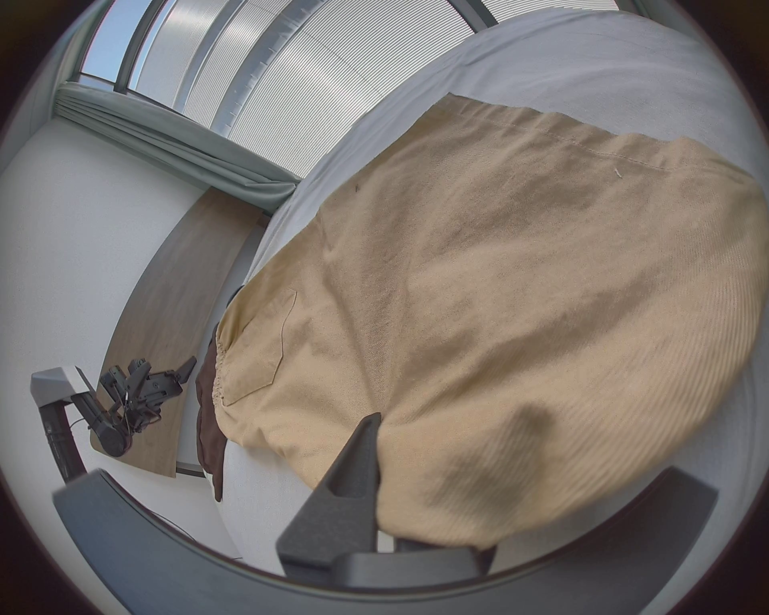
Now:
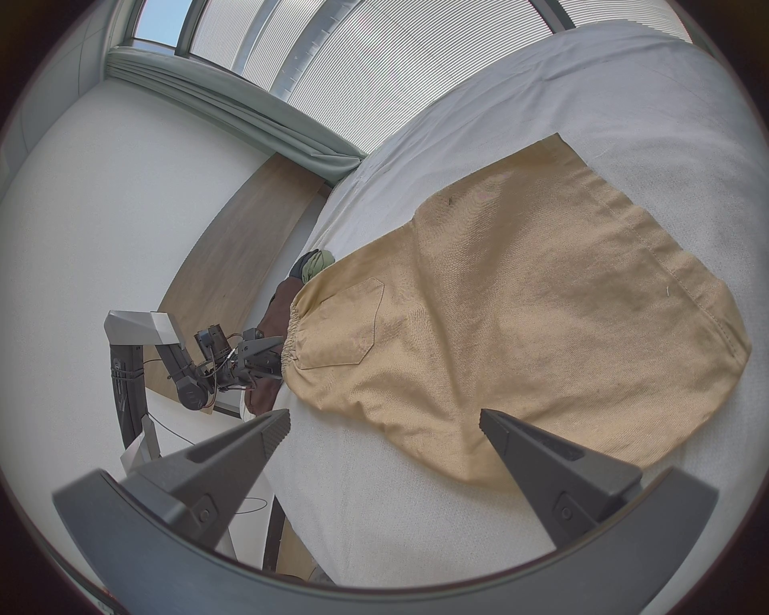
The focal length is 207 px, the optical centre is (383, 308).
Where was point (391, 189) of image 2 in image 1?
[316, 203]
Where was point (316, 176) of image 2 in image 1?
[253, 207]
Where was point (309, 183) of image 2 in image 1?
[247, 215]
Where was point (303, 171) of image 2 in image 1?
[239, 203]
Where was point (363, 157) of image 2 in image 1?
[298, 182]
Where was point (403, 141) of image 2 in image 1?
[331, 157]
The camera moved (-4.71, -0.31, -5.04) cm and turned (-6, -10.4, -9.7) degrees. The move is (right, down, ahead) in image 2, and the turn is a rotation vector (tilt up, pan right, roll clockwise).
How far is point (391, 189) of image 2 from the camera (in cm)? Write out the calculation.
Match in image 1: (316, 203)
Lens distortion: too large to triangulate
Depth by eye ≈ 44.1 cm
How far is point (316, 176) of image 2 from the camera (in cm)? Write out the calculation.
Match in image 1: (253, 207)
Lens distortion: too large to triangulate
Depth by eye ≈ 121.3 cm
